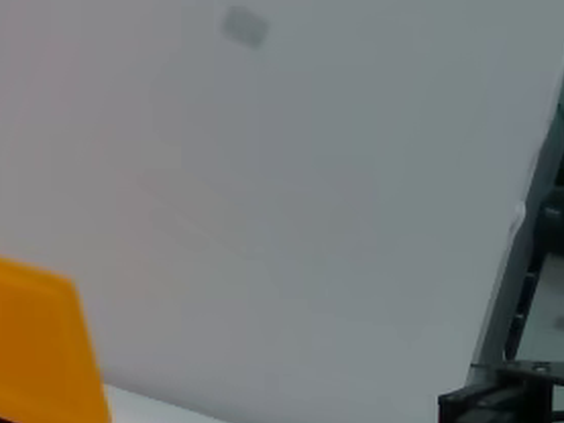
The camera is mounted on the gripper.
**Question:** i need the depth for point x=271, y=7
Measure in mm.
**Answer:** About 836 mm.

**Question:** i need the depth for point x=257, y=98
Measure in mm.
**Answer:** About 841 mm.

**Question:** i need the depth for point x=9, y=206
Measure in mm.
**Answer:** About 875 mm.

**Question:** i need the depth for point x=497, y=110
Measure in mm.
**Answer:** About 818 mm.

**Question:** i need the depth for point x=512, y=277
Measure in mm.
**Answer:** About 2702 mm.

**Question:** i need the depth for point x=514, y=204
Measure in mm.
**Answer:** About 822 mm.

